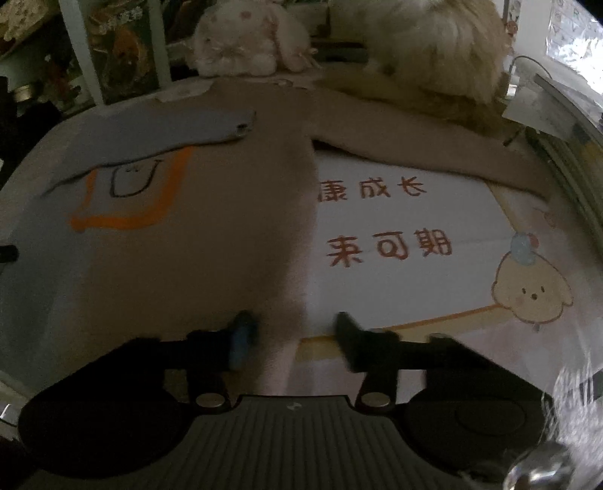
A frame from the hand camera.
Prompt: Can you see the sweater?
Response: yep

